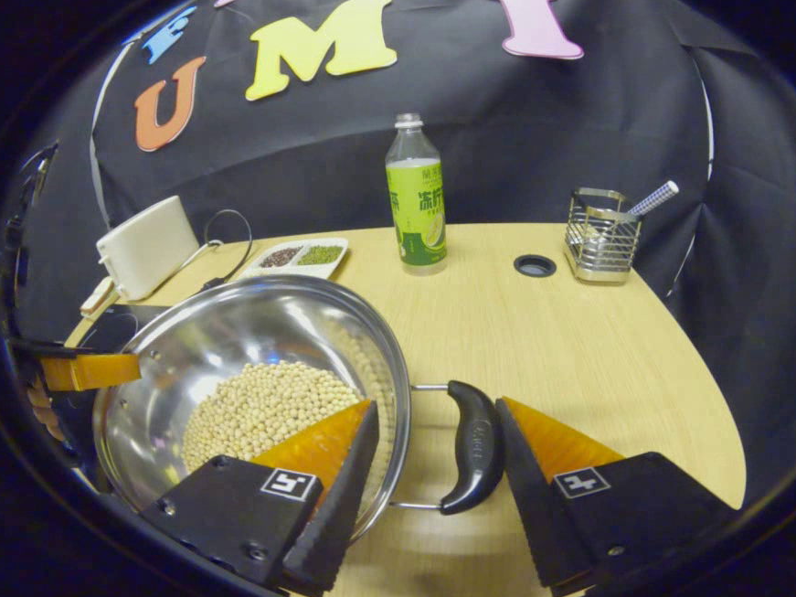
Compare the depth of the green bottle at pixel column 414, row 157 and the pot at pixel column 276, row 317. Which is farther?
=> The green bottle
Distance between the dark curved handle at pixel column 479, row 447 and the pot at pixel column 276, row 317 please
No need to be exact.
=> Approximately 20 centimetres
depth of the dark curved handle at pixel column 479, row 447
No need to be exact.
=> Approximately 11 centimetres
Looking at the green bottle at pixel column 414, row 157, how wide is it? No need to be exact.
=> Approximately 6 centimetres
